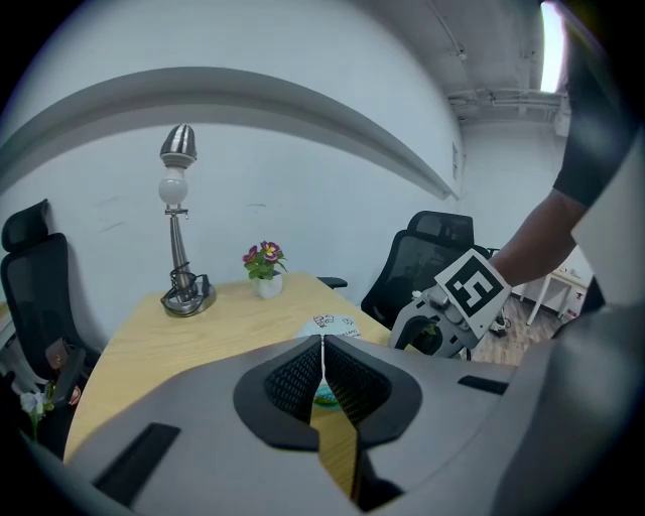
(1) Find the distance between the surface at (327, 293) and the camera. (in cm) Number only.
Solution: 45.4
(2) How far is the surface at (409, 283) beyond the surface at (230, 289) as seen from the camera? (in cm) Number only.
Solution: 28.8
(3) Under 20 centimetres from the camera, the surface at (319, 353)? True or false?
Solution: true
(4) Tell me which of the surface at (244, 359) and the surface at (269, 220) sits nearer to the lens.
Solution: surface at (244, 359)
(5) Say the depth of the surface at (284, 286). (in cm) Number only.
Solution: 48.3
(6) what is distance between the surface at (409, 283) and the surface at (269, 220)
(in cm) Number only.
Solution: 76.4
